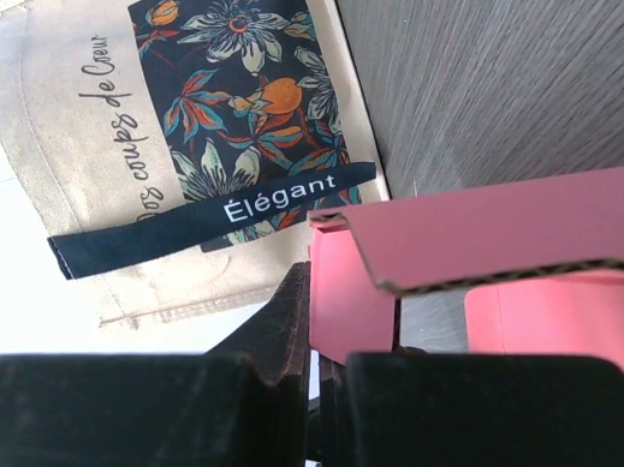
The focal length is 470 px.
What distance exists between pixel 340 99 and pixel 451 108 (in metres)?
0.179

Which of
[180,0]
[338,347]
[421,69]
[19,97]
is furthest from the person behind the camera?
[180,0]

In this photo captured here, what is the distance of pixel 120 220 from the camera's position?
0.353 meters

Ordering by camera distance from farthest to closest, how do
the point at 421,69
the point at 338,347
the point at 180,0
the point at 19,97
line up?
the point at 180,0
the point at 19,97
the point at 421,69
the point at 338,347

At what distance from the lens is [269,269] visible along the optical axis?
0.385 m

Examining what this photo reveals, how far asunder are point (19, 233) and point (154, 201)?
62.0cm

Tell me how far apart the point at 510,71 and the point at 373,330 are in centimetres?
10.5

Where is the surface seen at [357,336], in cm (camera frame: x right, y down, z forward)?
(0.9, 2.0, 8.9)

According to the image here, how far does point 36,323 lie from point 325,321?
90.5cm

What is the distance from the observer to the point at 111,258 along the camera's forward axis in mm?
357

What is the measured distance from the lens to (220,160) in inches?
13.75

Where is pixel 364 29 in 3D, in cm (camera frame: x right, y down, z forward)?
(3.5, -13.4, 30.3)

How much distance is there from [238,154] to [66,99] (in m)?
0.121

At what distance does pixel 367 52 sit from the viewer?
12.30 inches

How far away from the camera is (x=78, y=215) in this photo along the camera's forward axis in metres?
0.346

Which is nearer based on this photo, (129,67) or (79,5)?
(129,67)

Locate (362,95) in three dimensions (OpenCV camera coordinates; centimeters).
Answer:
(4.0, -10.8, 36.5)

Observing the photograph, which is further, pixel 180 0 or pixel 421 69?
pixel 180 0

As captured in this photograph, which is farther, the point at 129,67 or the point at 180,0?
the point at 180,0

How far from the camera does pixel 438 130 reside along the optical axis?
0.751ft

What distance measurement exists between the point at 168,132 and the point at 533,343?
272 millimetres

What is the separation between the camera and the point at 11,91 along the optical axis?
1.042 feet

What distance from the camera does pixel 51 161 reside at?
12.86 inches
